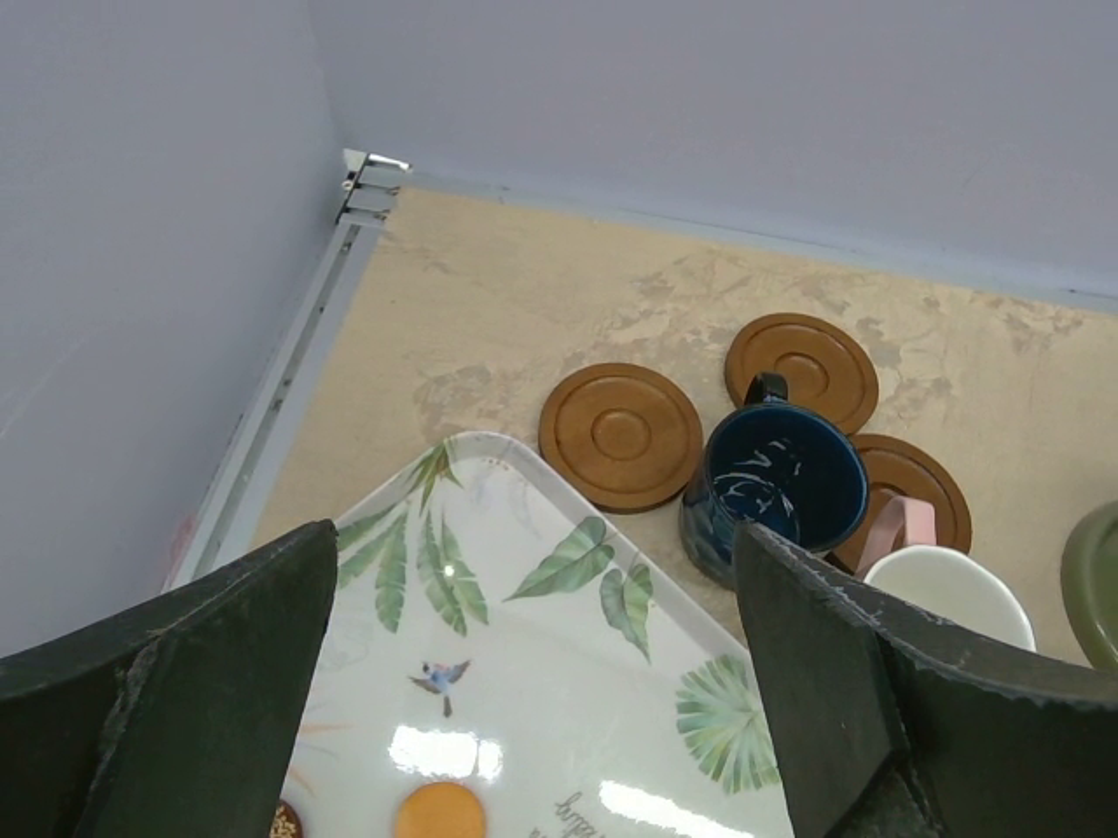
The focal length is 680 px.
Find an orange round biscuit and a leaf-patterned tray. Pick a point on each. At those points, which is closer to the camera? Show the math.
Orange round biscuit: at (441, 810), depth ≈ 33.6 cm
Leaf-patterned tray: at (510, 653), depth ≈ 38.2 cm
Comparison: 33.6 < 38.2
Answer: orange round biscuit
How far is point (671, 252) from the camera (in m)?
0.550
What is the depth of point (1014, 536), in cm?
44.6
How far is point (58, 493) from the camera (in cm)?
33.4
